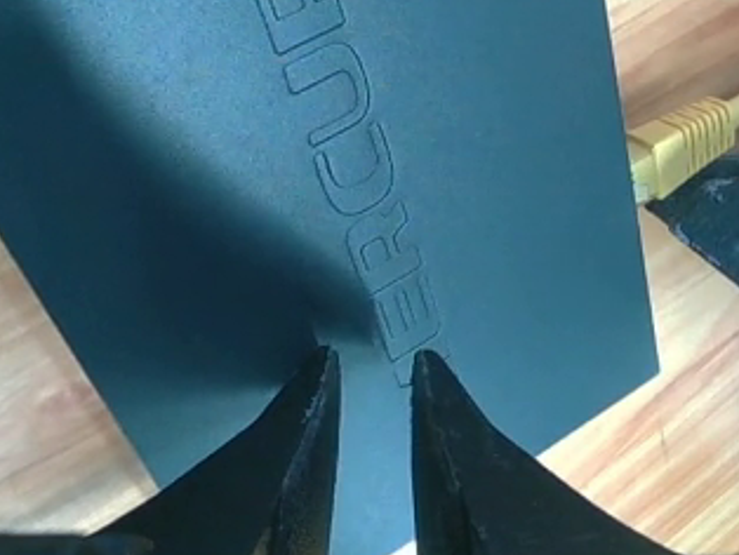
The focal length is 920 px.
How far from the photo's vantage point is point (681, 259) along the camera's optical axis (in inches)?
8.82

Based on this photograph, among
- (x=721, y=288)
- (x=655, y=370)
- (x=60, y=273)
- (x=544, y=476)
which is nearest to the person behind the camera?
(x=544, y=476)

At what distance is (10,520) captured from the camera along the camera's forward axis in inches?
6.51

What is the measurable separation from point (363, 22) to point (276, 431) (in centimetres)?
5.9

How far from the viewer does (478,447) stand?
0.327ft

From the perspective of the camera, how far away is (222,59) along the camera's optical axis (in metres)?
0.120

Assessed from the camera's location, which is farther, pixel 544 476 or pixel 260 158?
pixel 260 158

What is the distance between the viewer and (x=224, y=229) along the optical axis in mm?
131

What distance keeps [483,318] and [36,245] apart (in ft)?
0.258

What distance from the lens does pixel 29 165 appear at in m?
0.114

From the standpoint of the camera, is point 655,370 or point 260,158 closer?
point 260,158

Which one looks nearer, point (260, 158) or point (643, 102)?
point (260, 158)

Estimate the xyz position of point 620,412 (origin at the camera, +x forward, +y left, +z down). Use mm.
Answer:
(239, -65, 35)

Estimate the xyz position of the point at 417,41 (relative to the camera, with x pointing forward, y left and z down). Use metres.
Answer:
(0.133, -0.007, -0.035)

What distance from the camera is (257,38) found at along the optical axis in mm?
121

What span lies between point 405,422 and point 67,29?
0.296ft

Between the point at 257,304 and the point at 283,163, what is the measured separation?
23 mm

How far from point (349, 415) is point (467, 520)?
78 millimetres

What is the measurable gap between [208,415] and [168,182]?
0.040 metres

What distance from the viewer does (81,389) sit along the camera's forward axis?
16.1cm

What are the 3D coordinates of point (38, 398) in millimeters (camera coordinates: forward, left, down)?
(158, 56, 21)

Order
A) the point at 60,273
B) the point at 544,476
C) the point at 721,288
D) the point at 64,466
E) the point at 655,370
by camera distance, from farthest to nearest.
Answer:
the point at 721,288 > the point at 655,370 > the point at 64,466 > the point at 60,273 > the point at 544,476

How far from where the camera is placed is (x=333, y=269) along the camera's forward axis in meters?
0.143
